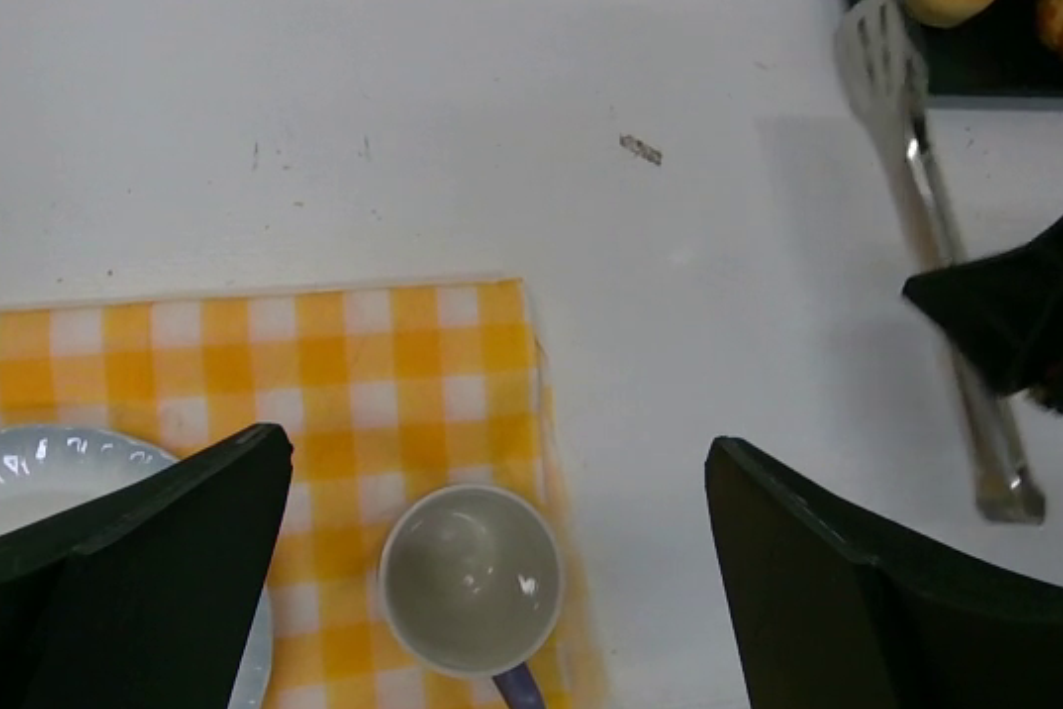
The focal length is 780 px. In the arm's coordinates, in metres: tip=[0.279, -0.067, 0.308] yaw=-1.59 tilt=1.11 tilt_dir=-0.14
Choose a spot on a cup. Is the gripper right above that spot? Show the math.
Cup: pixel (470, 561)
Spot straight below the gripper: (393, 497)
Error right in the picture ~ 0.038 m
Error up in the picture ~ -0.032 m
Picture right, in the arm's axes = (cos(yaw), sin(yaw)) = (cos(-1.59), sin(-1.59)) = (-0.019, -1.000)
Picture up, in the arm's axes = (-sin(yaw), cos(yaw)) = (1.000, -0.019)
Move = error right * picture right + error up * picture up = 0.038 * (-0.019, -1.000) + (-0.032) * (1.000, -0.019) = (-0.033, -0.037) m
New position = tip + move = (0.279, -0.067) + (-0.033, -0.037) = (0.246, -0.104) m
Length of the move = sqrt((-0.033)**2 + (-0.037)**2) = 0.050 m
Lined up (within 0.02 m)? 0.050 >= 0.02, so no
